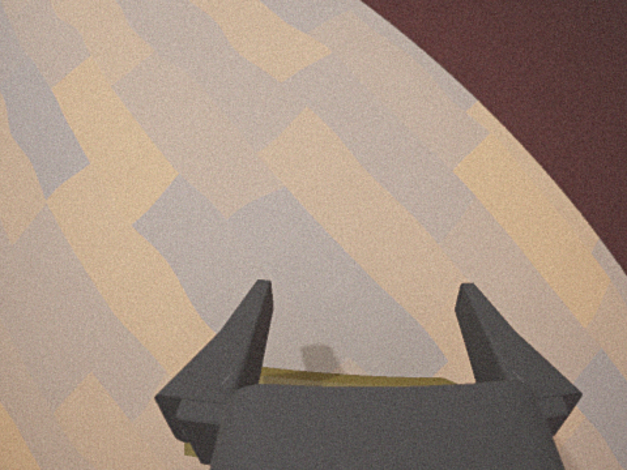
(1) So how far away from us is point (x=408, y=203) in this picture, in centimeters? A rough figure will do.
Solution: 16 centimeters.
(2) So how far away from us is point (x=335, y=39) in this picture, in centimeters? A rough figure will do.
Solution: 18 centimeters.
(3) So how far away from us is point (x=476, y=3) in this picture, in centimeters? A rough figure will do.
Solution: 133 centimeters.
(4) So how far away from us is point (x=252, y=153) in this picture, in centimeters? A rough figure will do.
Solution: 17 centimeters.
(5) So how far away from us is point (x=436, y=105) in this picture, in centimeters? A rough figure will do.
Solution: 17 centimeters.
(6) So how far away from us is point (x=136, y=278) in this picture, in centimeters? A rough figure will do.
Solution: 15 centimeters.
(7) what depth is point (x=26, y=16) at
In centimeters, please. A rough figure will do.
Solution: 18 centimeters.
